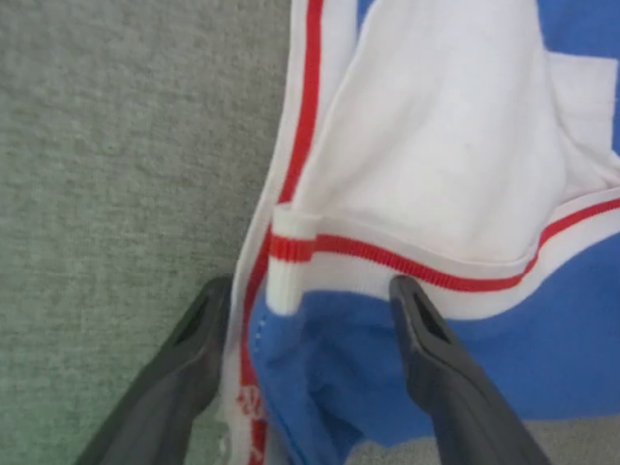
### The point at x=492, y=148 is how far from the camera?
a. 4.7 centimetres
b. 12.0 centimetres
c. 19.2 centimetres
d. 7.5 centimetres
b

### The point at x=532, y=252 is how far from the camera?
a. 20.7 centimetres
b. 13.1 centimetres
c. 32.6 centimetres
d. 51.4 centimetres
b

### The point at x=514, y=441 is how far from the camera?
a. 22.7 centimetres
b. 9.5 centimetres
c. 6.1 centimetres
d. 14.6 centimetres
c

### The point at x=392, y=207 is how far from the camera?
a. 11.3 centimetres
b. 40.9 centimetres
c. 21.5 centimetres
a

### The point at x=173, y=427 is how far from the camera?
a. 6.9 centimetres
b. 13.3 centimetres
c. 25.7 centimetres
a

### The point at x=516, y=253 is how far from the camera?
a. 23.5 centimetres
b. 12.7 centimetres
b

